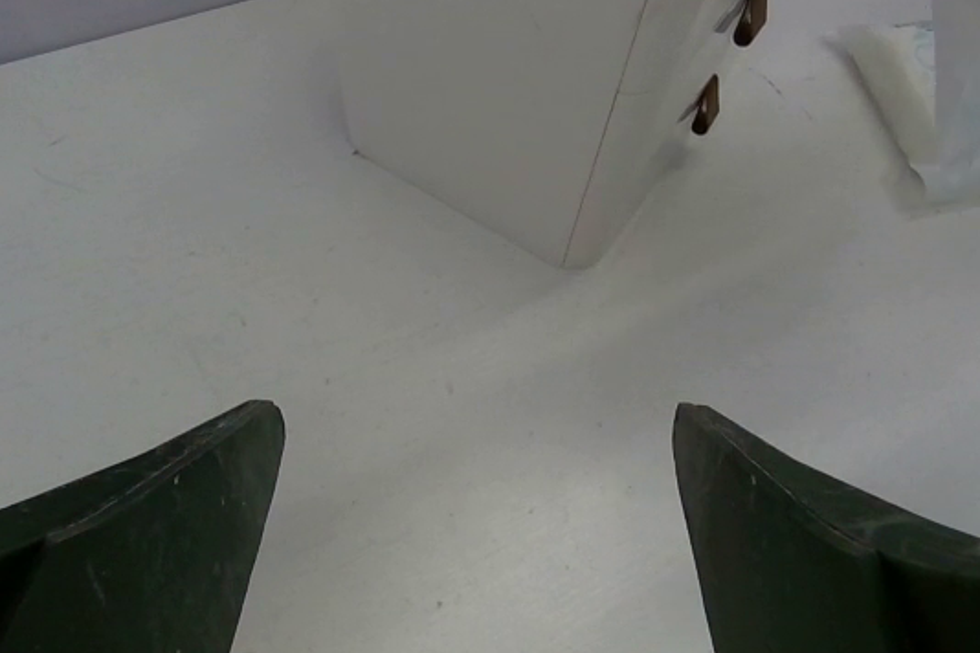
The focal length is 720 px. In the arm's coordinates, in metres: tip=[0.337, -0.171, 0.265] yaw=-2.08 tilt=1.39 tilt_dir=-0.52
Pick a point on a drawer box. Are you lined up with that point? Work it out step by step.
Drawer box: at (496, 57)
Spot straight below the gripper: (443, 607)
Offset right in the image ≈ 0.010 m
Offset up in the image ≈ 0.224 m
Image right, in the arm's axes = (cos(yaw), sin(yaw)) = (cos(-2.08), sin(-2.08)) = (-0.487, -0.873)
Image up, in the arm's axes = (-sin(yaw), cos(yaw)) = (0.873, -0.487)
Move = offset right × image right + offset up × image up = 0.010 × (-0.487, -0.873) + 0.224 × (0.873, -0.487) = (0.191, -0.118) m
Goal = tip + move = (0.337, -0.171) + (0.191, -0.118) = (0.528, -0.289) m
Length of the move = √(0.191² + (-0.118)²) = 0.225 m
Lined up (within 0.02 m)? 0.225 ≥ 0.02, so no
